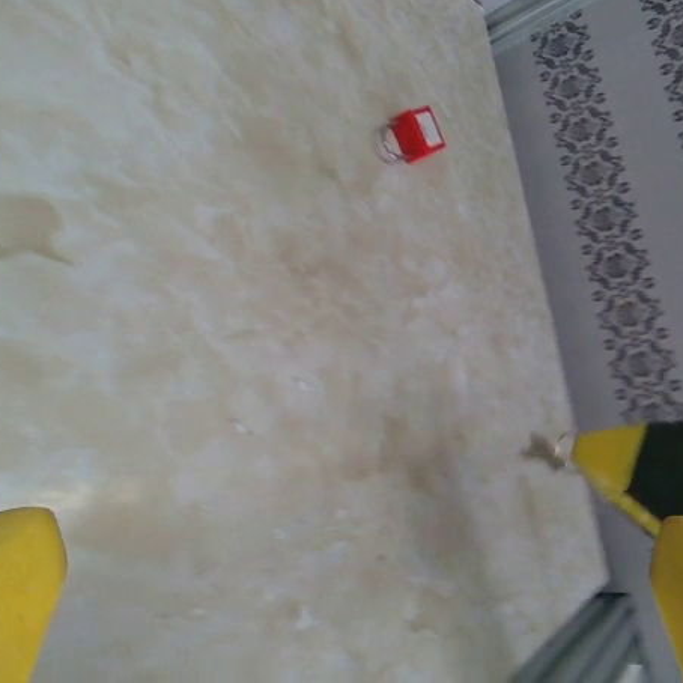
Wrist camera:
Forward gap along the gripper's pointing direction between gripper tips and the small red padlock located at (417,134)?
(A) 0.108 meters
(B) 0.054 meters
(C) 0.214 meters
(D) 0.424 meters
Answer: D
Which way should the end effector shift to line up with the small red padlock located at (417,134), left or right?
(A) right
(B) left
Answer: A
